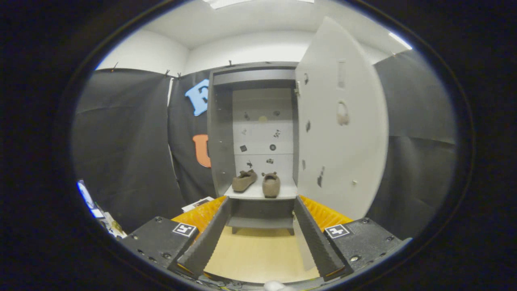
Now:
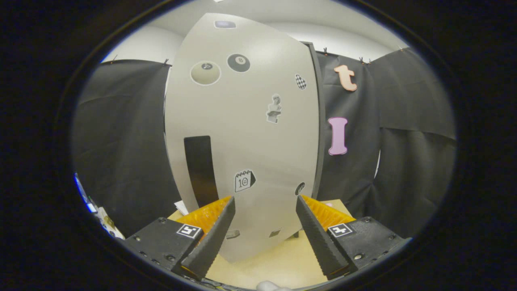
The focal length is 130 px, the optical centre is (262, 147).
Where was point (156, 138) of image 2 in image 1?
[161, 148]
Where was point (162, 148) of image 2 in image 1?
[167, 158]
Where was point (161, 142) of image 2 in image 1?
[166, 152]
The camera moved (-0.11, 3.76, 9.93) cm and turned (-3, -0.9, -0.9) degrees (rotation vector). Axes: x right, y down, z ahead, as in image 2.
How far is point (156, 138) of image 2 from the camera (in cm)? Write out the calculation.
Same point in image 1: (161, 148)
Lens distortion: too large to triangulate
Depth ~ 78.7 cm
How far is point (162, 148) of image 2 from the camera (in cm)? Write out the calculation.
Same point in image 1: (167, 158)
Lens distortion: too large to triangulate
Depth ~ 83.4 cm
